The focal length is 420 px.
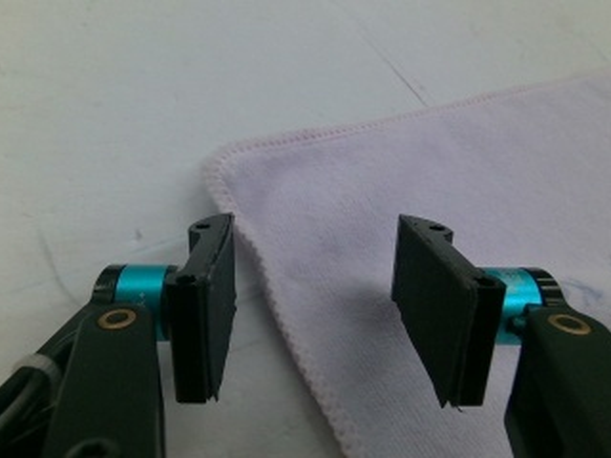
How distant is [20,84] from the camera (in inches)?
5.04

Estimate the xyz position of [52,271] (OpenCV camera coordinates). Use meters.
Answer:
(-0.064, 0.011, 0.100)

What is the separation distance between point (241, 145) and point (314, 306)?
5.9 cm

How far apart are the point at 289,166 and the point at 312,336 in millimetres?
57

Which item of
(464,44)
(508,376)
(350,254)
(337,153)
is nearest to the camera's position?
(508,376)

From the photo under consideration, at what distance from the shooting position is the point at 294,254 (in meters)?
0.12

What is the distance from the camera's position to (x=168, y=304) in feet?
0.23

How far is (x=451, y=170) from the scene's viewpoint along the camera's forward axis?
0.515 feet

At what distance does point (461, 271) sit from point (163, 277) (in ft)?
0.17

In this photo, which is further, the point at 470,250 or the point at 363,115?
the point at 363,115

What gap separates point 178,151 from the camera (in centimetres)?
13.0

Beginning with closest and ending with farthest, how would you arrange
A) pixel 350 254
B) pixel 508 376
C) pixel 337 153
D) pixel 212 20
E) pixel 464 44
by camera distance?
pixel 508 376
pixel 350 254
pixel 337 153
pixel 212 20
pixel 464 44

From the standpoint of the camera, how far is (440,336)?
78mm

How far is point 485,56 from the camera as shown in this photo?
0.681ft

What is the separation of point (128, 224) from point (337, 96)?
0.10m

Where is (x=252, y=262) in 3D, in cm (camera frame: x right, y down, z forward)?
(-1.5, 0.9, 11.6)

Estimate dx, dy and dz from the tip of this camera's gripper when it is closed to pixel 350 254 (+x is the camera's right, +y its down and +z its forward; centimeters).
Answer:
(1.2, 0.0, 1.2)

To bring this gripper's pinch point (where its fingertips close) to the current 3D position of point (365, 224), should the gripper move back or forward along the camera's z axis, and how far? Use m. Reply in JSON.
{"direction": "forward", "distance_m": 0.019}

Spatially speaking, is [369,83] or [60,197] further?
[369,83]

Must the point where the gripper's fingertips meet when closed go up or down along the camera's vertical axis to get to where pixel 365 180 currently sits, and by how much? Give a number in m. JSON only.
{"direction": "up", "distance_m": 0.024}

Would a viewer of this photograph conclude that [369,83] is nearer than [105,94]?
No

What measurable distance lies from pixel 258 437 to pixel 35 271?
0.222ft

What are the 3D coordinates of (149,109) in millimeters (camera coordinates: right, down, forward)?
(-53, -40, 136)

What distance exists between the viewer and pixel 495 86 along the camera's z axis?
195 mm

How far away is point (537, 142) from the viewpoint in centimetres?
18.0

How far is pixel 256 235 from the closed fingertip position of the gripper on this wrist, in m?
0.02

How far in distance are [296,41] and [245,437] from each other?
0.15 meters
